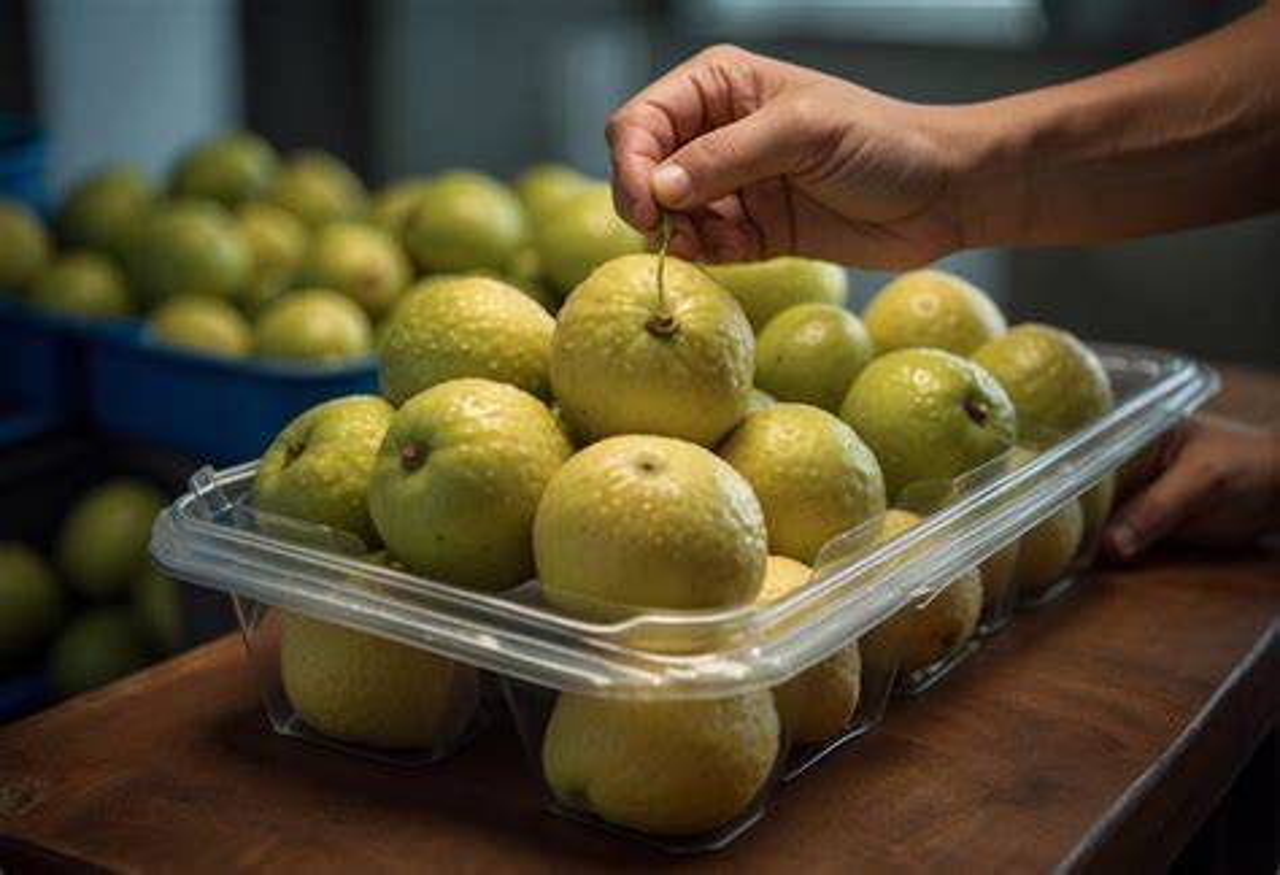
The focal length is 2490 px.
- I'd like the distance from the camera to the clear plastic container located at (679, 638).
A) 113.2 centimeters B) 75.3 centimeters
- B
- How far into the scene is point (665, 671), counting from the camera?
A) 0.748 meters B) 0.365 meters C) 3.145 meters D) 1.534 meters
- A
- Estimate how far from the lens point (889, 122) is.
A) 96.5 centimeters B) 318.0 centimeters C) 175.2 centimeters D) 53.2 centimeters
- A
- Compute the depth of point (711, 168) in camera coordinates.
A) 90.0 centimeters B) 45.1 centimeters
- A
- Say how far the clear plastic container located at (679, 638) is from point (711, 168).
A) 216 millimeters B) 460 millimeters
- A
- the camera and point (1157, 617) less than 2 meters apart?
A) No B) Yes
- B
